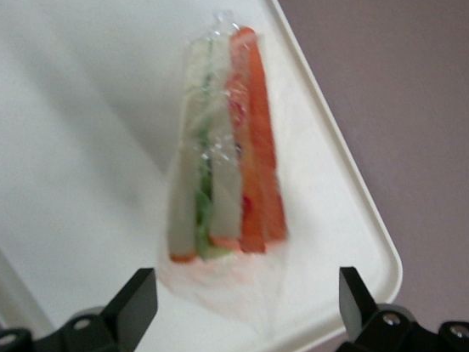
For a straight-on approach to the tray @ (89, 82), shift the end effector 4.4 inches left and 3.8 inches up.
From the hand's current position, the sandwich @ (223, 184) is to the left.
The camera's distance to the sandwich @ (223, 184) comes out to 5.7 inches.
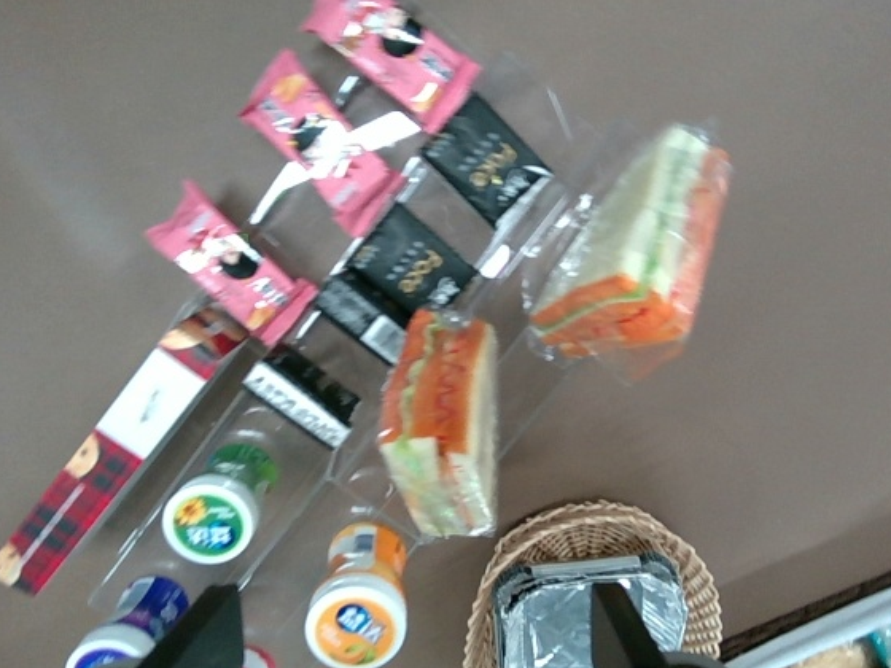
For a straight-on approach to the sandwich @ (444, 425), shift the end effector 0.1 inches right and 0.5 inches up.
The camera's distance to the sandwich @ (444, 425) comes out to 11.5 inches.
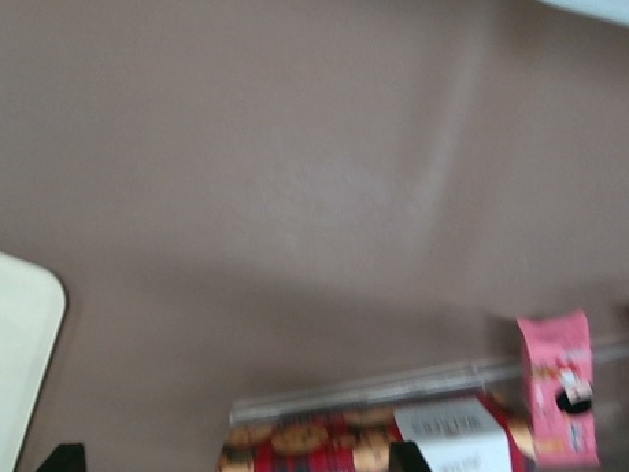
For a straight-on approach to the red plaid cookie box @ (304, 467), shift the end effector 1.2 inches right and 5.0 inches down.
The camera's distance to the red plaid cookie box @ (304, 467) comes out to 15.5 inches.
